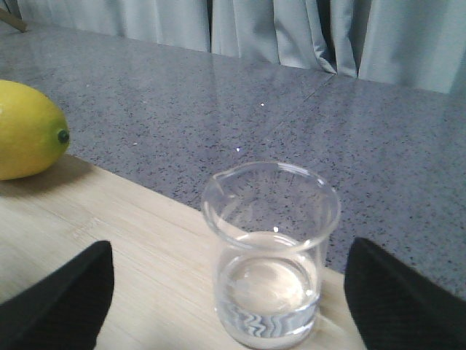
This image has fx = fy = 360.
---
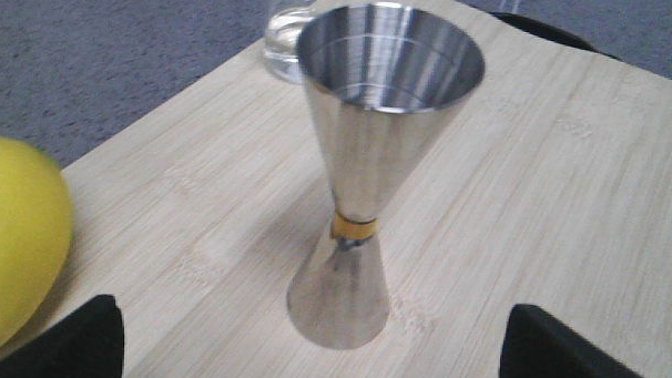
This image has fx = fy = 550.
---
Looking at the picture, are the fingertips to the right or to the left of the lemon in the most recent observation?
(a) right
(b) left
a
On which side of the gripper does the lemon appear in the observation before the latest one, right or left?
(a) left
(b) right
a
